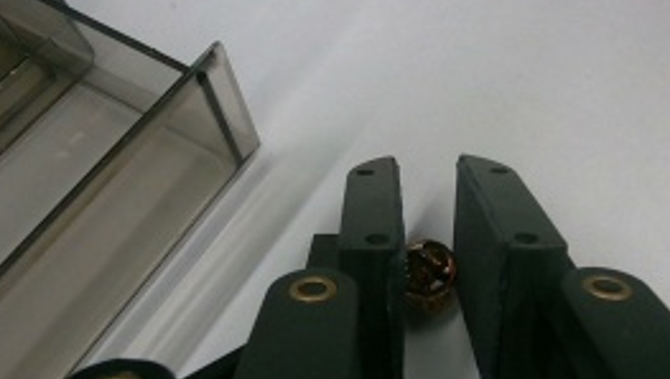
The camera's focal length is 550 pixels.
Subtracting the depth of the point at 121,207 from that of the point at 47,105 gives 1.7 inches.
Subtracting the depth of the point at 11,263 from that of the point at 355,125 gives 1.9 inches.
The camera sees the point at 500,34 at a depth of 5.3 inches.
Measured in 3D, the distance from the point at 121,207 to the point at 419,120 is 2.5 inches.
The z-distance from the camera to the point at 419,120 is 4.8 inches.
The scene depth at the point at 296,164 is 4.8 inches.
